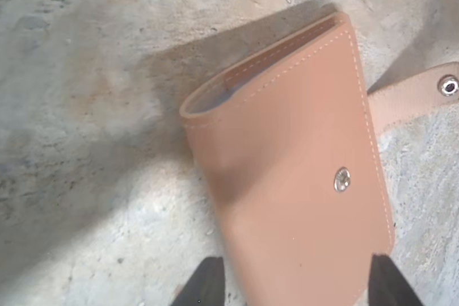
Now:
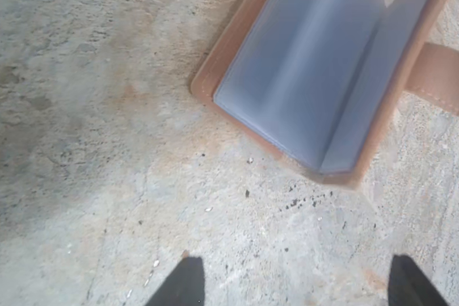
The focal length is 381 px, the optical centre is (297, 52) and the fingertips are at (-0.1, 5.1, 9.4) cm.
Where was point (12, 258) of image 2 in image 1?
out of view
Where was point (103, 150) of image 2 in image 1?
[64, 173]
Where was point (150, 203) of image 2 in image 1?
[133, 235]
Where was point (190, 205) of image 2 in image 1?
[187, 231]
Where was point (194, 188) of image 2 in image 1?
[192, 208]
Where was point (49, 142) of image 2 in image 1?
out of view
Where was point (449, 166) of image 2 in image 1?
out of view
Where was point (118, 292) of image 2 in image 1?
out of view
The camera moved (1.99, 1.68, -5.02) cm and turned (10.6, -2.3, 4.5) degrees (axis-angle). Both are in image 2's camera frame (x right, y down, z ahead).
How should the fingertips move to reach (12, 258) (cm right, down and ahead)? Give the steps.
In image 1: out of view, so can't triangulate
Estimated depth ≈ 12.5 cm
Right of the camera ≈ -9.4 cm
Down from the camera ≈ 6.3 cm
From the fingertips = (right, down, depth) − fingertips = (-9.4, 6.3, 12.5) − (-0.1, 5.1, 9.4) = (-9.3, 1.2, 3.1) cm
Between the fingers? no
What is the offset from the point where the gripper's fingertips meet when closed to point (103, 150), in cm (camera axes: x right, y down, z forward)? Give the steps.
In image 1: (64, 173)
Lens distortion: small
With the camera's turn undone = (64, 173) rotated by (-10.6, 2.3, -4.5) degrees = (79, 271)
Shift in y = 271 − 150 = 121 px
Pixels from centre = 271 − 52 = 219 px
Depth = (focal length × move down − pixels from centre × move ahead) / shift = (381 × 1.68 − 219 × (-5.02)) / 121 = (640.08 − (-1099.38)) / 121 = 1739.46 / 121 = 14.4 cm
Right of the camera ≈ -7.3 cm
Down from the camera ≈ 3.4 cm
From the fingertips = (right, down, depth) − fingertips = (-7.3, 3.4, 14.4) − (-0.1, 5.1, 9.4) = (-7.2, -1.7, 5.0) cm
Between the fingers? no
